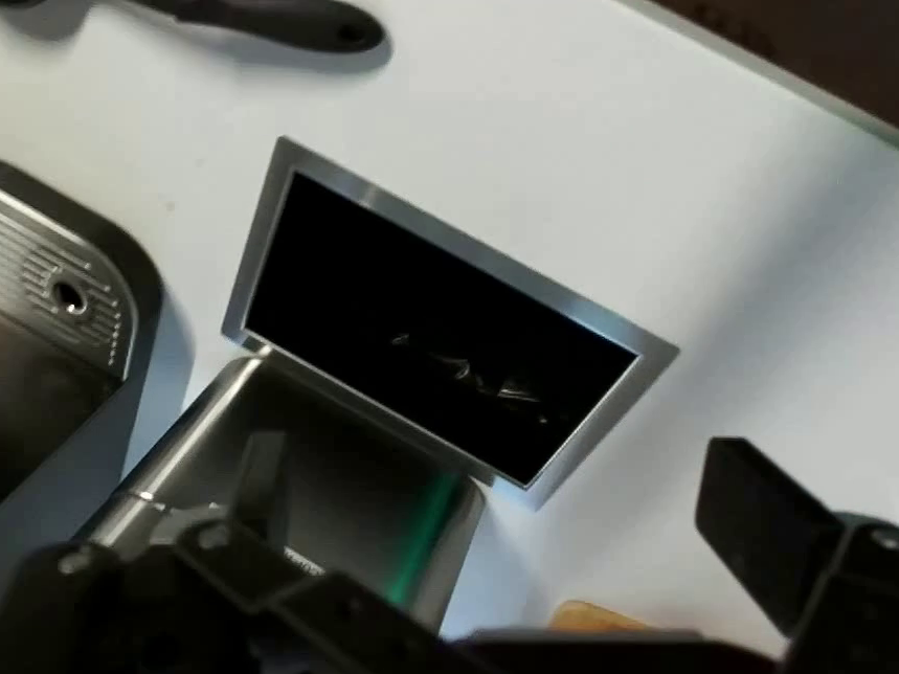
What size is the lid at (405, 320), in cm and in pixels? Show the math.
Actual size ~ 28.8 cm
Endpoints: (249, 237), (609, 429)
Size in pixels = sqrt((609 - 249)**2 + (429 - 237)**2) = 408 px
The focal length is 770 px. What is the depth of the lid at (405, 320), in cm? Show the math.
Depth = focal length * actual size / size in pixels = 770 * 28.8 / 408 = 54.4 cm
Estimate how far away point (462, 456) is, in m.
0.598
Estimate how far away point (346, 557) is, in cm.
51.5
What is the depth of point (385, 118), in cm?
46.2
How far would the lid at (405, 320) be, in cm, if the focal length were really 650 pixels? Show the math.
Depth = focal length * actual size / size in pixels = 650 * 28.8 / 408 = 45.9 cm
